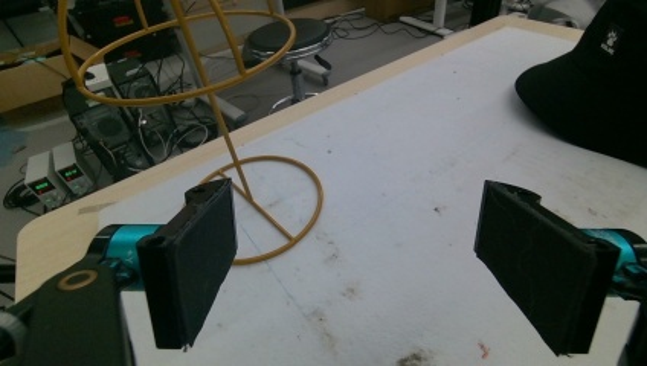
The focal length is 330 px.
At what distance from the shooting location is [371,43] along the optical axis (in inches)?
94.26

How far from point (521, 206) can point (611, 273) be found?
0.077 feet

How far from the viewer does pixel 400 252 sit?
0.310m

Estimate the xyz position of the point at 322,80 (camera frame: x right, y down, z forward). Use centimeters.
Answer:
(-0.6, -59.7, 191.6)

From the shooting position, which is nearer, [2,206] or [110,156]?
[110,156]

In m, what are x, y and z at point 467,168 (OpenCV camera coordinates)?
(0.166, -0.017, 0.382)

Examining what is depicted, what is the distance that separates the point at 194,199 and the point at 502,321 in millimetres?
262

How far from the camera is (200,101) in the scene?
1.877 meters

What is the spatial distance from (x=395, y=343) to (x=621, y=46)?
0.400 metres

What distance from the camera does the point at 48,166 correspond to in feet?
4.478

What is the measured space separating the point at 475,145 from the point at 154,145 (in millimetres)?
1542

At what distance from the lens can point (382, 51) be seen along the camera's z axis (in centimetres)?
229.0

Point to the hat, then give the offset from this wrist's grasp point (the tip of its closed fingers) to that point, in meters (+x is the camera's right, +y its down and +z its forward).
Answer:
(595, 84), offset (0.313, -0.124, 0.276)

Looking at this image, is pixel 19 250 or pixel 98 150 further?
pixel 98 150

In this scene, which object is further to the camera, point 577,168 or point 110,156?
point 110,156

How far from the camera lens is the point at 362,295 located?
284 millimetres

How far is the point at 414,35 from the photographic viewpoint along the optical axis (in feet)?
7.961

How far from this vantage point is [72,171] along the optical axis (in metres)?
1.368
